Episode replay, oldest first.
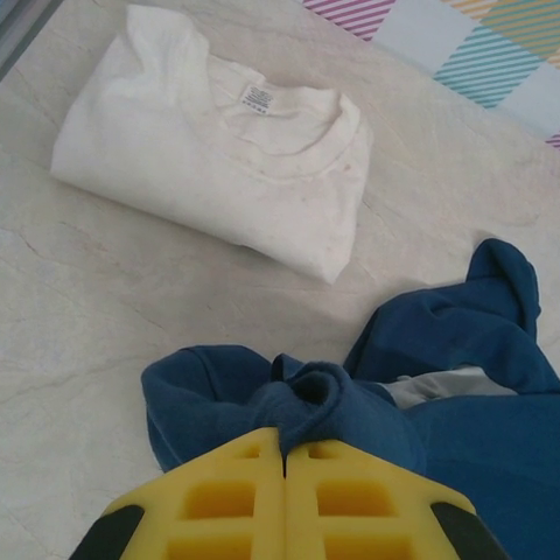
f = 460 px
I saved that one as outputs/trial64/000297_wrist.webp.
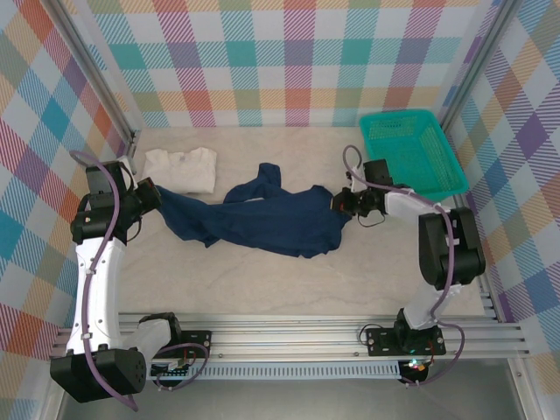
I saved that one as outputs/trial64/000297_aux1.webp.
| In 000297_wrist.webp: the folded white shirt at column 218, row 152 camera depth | 36 centimetres |
